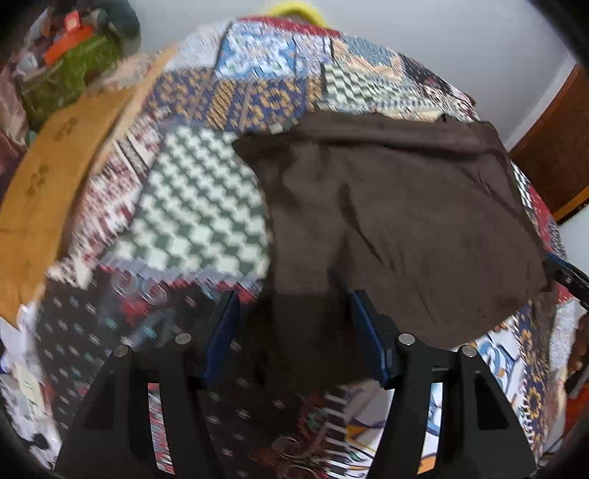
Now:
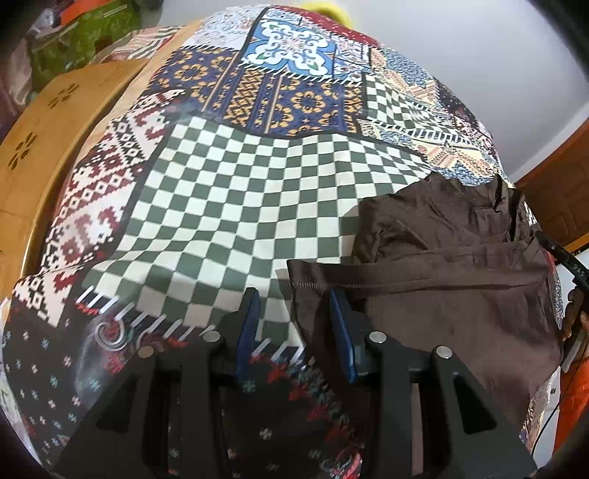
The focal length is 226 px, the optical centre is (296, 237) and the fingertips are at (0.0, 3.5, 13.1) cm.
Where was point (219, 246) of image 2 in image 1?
[209, 218]
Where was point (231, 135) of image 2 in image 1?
[213, 137]
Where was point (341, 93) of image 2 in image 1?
[304, 85]
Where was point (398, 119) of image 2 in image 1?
[358, 97]
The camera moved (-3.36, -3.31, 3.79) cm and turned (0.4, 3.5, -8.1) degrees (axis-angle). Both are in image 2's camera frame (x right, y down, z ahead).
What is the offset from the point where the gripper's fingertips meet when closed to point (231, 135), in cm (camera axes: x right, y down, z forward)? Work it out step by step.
Same point in image 1: (213, 137)
Lens distortion: too large to triangulate
Estimated depth ≈ 20.1 cm
Right of the camera ≈ -6.4 cm
Down from the camera ≈ -10.0 cm
Offset = (right, down, depth) - fingertips = (-6.4, -10.0, 20.1) - (0.0, 3.5, 13.1) = (-6.4, -13.5, 7.0) cm
If I closed now, would that point be between the fingertips? no
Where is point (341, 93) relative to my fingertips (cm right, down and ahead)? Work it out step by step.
Same point in image 1: (304, 85)
Lens distortion: too large to triangulate
Estimated depth ≈ 25.0 cm
Right of the camera ≈ 6.0 cm
Down from the camera ≈ -19.0 cm
Offset = (right, down, depth) - fingertips = (6.0, -19.0, 25.0) - (0.0, 3.5, 13.1) = (6.0, -22.5, 11.9) cm
If I closed now, would that point be between the fingertips? no
